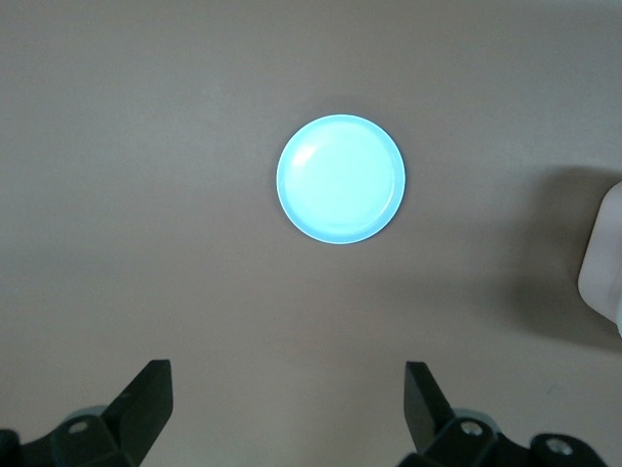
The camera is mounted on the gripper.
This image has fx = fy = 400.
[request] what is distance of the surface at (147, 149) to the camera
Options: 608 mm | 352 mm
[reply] 608 mm
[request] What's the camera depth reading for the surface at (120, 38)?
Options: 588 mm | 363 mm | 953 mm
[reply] 588 mm
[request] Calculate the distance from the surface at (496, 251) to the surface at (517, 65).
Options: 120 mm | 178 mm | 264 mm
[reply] 264 mm
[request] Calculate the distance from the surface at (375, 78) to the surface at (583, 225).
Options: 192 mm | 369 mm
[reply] 369 mm
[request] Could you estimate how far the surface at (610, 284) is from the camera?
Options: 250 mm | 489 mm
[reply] 489 mm
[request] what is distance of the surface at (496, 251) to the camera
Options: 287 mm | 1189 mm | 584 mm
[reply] 584 mm
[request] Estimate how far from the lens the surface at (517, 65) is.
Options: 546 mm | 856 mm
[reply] 546 mm
